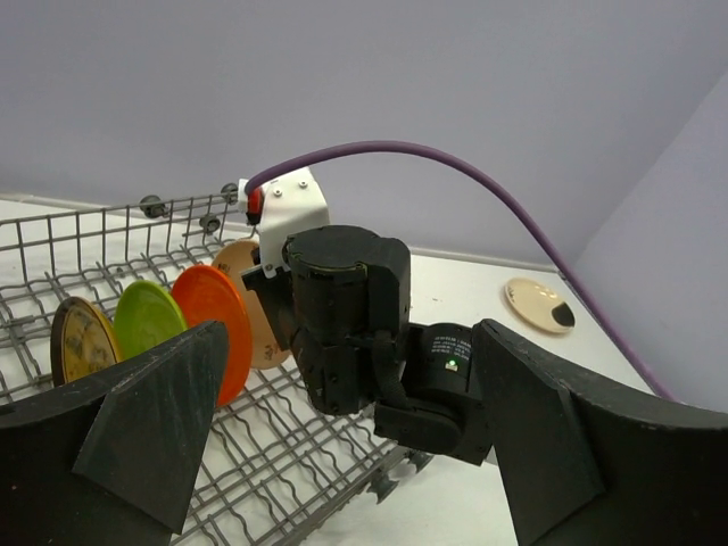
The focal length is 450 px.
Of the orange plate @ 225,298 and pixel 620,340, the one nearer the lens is the orange plate @ 225,298.
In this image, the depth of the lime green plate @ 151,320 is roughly 17.3 in.
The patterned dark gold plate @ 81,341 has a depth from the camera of 16.4 in.
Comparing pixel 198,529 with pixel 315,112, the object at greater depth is pixel 315,112.
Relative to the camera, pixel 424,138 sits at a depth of 29.3 in.
